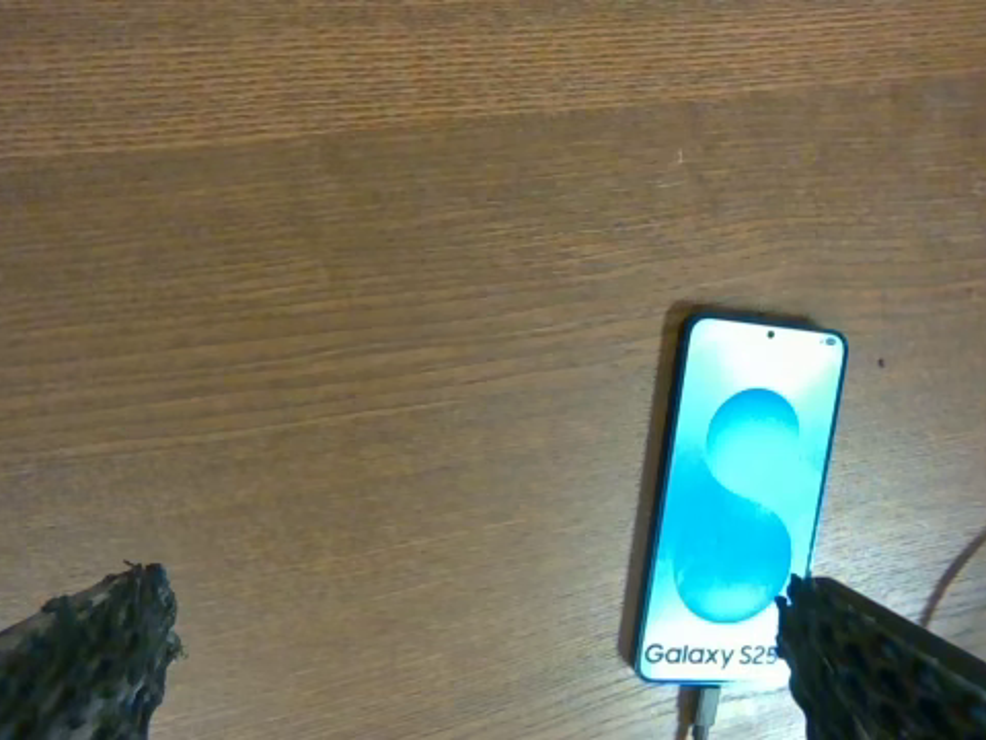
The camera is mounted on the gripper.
Is the gap between the fingertips and the small rectangular smartphone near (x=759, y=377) smaller than 0.53m? Write 1 for yes and 0 for no.
1
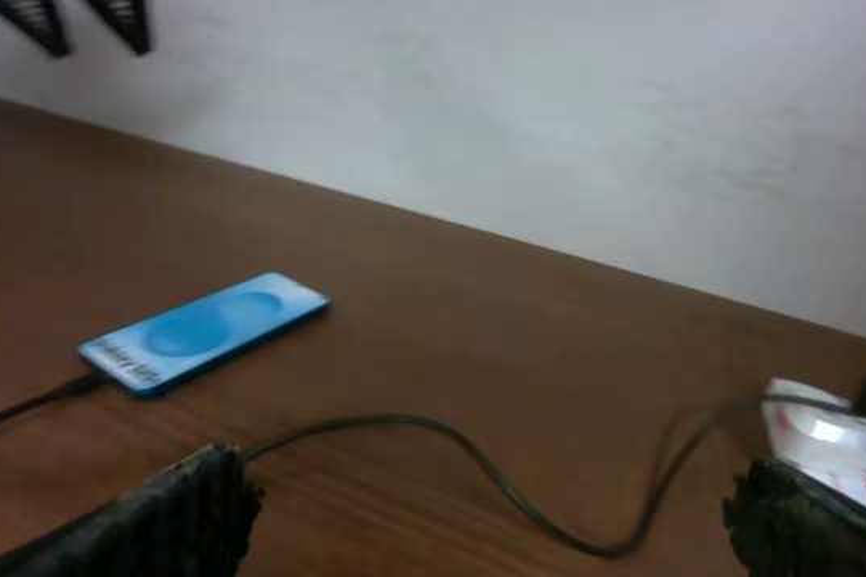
Is the gap between the fingertips and the small rectangular smartphone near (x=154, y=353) smaller than 0.6m? Write 1 for yes and 0 for no.
1
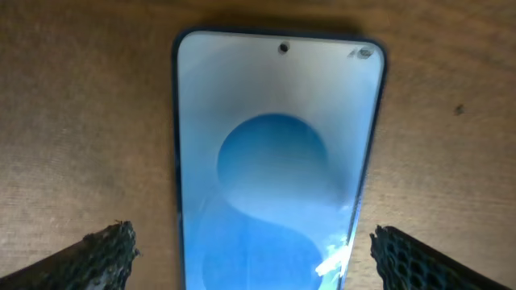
Is the gap between the fingertips and the small rectangular smartphone smaller than 0.09m? Write 1 for yes and 0 for no.
1
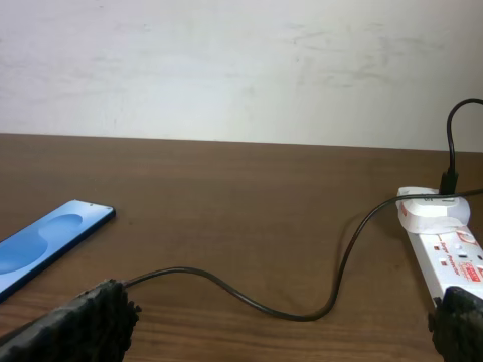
Is the gap between the fingertips and the white adapter near (x=455, y=264) smaller than 0.13m? Write 1 for yes and 0 for no.
0
